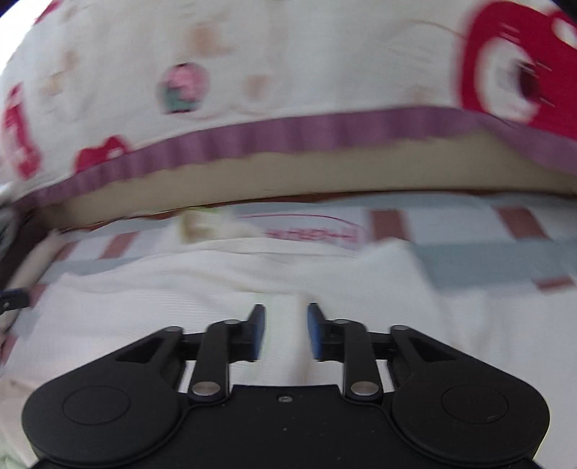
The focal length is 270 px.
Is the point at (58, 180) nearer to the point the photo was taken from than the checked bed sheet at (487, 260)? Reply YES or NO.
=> NO
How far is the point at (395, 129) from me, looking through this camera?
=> approximately 10.6 inches
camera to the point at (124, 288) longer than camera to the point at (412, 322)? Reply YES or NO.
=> YES
